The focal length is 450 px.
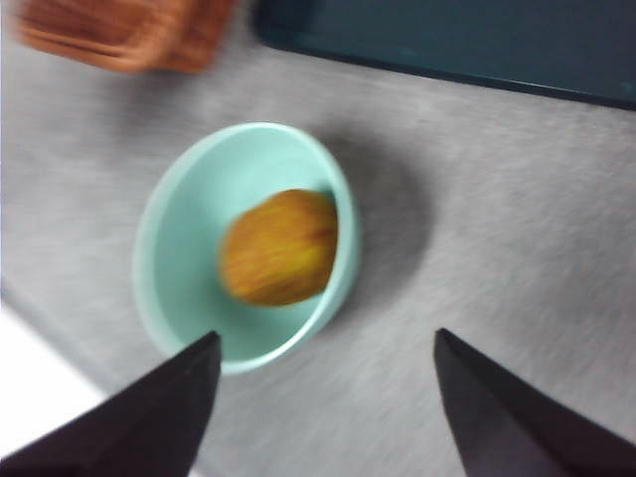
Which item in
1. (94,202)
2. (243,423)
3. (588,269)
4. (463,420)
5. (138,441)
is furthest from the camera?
(94,202)

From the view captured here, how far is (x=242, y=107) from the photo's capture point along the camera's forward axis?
30.4cm

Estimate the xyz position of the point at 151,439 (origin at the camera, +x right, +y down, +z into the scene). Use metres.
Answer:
(-0.033, 0.038, 0.084)

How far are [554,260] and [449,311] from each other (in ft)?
0.170

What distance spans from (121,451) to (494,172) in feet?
0.656

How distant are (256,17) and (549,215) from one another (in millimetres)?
231

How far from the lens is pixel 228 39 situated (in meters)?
0.324

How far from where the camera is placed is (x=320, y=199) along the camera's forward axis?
0.745 feet

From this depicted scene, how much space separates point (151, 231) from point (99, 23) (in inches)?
9.48

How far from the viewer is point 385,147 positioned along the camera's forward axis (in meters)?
0.251

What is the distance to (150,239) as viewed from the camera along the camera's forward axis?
249mm

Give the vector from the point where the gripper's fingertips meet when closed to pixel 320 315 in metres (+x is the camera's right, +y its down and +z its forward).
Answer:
(-0.003, 0.005, 0.076)

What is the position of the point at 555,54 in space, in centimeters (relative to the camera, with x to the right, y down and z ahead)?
(11.0, -8.8, 21.6)

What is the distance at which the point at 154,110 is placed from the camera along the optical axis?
343 millimetres

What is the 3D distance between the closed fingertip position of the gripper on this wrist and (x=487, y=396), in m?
0.046

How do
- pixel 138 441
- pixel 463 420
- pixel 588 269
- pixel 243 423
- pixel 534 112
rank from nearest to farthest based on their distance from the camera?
pixel 138 441, pixel 463 420, pixel 588 269, pixel 534 112, pixel 243 423

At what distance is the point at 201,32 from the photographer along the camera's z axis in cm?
29.9

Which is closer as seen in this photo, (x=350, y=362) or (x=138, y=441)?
(x=138, y=441)

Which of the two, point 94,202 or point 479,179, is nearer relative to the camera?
point 479,179

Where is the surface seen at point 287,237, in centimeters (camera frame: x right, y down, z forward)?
(-1.8, 0.0, 21.4)

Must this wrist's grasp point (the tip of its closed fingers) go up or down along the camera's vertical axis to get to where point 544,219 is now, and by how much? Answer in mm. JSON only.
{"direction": "up", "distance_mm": 38}

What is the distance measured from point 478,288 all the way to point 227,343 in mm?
127

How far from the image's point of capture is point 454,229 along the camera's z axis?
22.5 cm

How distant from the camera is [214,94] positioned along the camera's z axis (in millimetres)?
319

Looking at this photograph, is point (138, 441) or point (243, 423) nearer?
point (138, 441)

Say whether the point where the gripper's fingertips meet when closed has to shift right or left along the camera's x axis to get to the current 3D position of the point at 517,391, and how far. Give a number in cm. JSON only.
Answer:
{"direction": "right", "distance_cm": 3.6}

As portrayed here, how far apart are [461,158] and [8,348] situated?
375 mm
